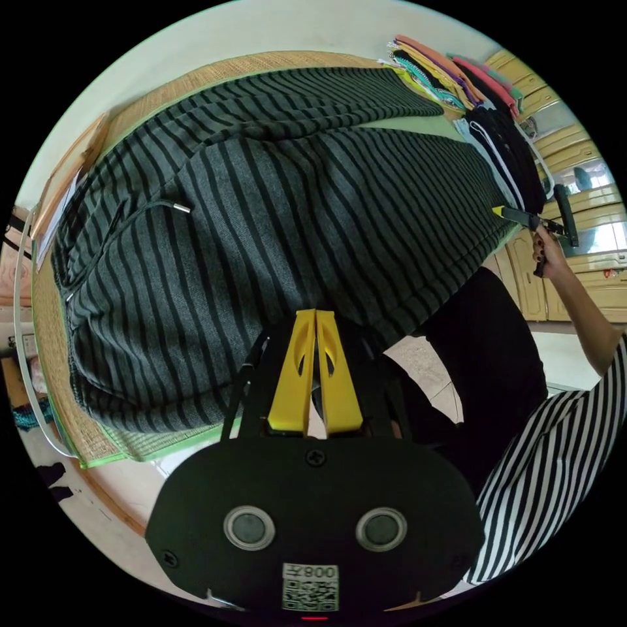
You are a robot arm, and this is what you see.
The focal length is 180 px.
Report the depth value at pixel column 317, row 252. Give it in centimeters. Roughly is fine.
=> 20 centimetres
Compute the depth of pixel column 362, row 294 in camera coordinates. Give it in centimeters. Roughly is fine.
=> 20 centimetres
Is it more than 8.2 centimetres from the camera to pixel column 204, row 196? (yes/no)
=> yes
How far do you reckon pixel column 356, row 171 is from pixel column 317, row 252? Give it in centimeters. Roughly is fine.
=> 14 centimetres
Estimate depth: pixel column 397, row 318. Give it in centimeters. Roughly is fine.
=> 21 centimetres
